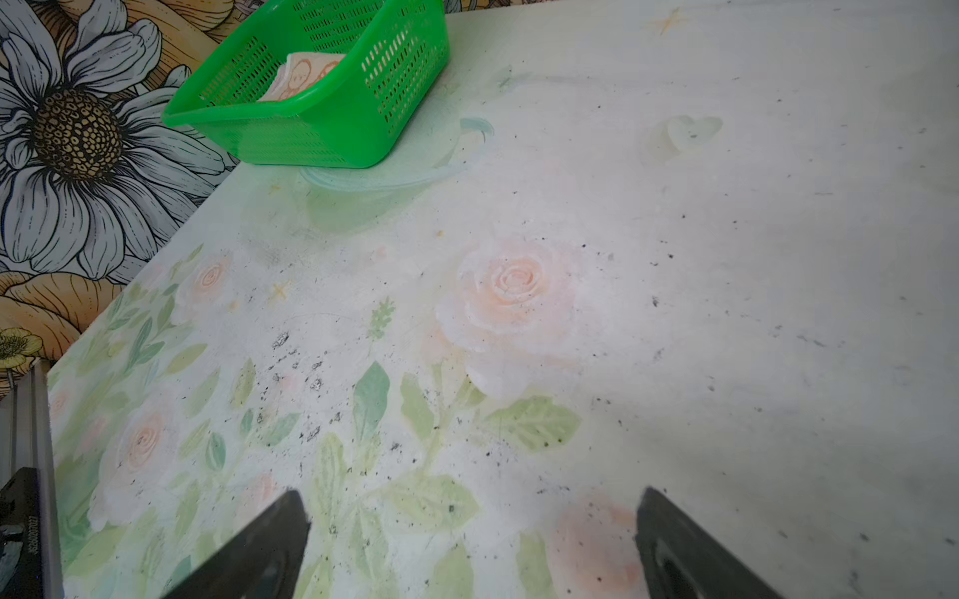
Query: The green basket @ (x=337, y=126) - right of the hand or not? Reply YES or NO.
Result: NO
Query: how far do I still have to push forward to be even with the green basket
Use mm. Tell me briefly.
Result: Roughly 294 millimeters ahead of the tips.
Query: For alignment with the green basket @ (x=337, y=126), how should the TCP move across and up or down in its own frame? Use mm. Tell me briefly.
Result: Move 120 millimeters left and 96 millimeters up.
